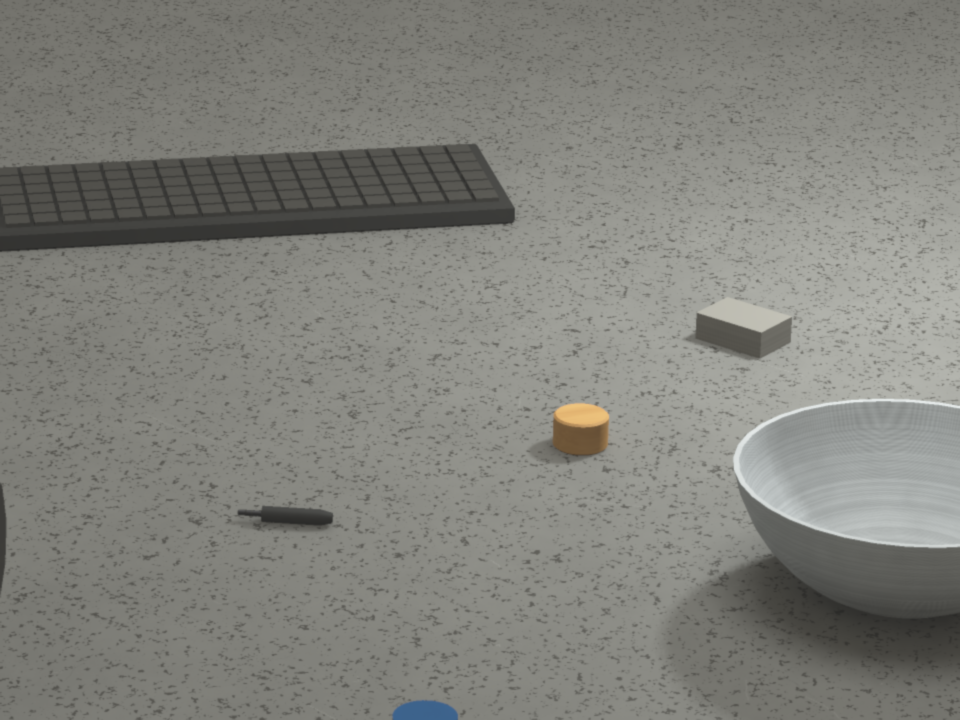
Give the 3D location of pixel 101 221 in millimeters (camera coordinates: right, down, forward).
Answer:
(-256, -94, 2416)

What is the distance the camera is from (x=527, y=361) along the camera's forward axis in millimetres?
2247

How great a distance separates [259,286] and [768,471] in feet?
1.59

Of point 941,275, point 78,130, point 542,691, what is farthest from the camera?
point 78,130

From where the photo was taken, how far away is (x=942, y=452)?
6.647ft

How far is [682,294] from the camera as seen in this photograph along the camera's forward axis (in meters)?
2.35

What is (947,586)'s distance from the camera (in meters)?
1.88

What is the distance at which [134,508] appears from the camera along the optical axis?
2039 millimetres

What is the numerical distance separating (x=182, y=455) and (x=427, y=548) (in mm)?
188

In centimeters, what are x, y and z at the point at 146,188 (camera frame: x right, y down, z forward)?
(-23.1, -11.9, 247.0)

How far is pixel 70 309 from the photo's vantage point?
2.31 metres

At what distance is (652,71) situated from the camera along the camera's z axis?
9.118 ft

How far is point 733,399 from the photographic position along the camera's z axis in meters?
2.20

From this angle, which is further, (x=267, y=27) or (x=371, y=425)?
(x=267, y=27)

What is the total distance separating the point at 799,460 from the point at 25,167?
72.6 centimetres

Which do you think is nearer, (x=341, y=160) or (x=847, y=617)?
(x=847, y=617)

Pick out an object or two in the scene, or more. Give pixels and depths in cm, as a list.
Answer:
- keyboard (248, 197): 246.6 cm
- cylinder (580, 429): 211.0 cm

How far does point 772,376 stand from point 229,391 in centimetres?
33.9
